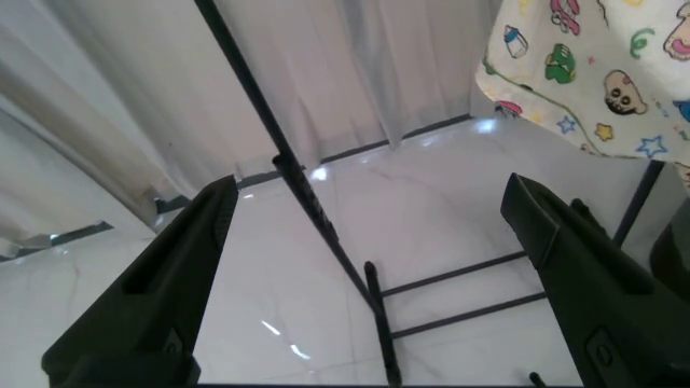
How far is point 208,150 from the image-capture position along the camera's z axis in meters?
1.521

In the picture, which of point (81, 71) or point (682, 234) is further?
point (81, 71)

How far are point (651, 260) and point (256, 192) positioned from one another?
4.741ft

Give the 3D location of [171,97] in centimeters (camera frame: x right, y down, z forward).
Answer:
(-63.7, -36.3, 130.6)

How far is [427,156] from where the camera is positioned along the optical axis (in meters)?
1.489

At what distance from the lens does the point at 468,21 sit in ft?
4.099

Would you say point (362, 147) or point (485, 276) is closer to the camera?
point (485, 276)

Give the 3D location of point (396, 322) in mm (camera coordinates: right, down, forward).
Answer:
(168, 400, 1094)

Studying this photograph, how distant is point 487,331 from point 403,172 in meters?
0.692

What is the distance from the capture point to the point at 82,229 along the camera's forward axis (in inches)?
69.75

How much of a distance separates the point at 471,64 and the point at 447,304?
0.920 m

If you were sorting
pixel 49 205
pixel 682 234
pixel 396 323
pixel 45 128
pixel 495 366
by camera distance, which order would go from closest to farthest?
1. pixel 682 234
2. pixel 495 366
3. pixel 396 323
4. pixel 45 128
5. pixel 49 205

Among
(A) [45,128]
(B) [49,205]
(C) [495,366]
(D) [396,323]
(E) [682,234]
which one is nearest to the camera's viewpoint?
(E) [682,234]

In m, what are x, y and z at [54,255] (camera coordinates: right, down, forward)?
(-1.483, 0.317, 1.787)

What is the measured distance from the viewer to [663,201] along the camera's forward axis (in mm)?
1082

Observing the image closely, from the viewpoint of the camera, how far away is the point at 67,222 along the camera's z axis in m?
1.715

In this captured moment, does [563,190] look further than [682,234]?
Yes

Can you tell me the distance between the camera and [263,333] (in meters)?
1.198

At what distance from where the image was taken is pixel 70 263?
5.639 feet

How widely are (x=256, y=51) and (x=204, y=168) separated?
1.940ft

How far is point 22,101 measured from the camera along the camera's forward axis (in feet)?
3.949

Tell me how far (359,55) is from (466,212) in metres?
0.692

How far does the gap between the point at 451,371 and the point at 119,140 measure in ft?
4.836
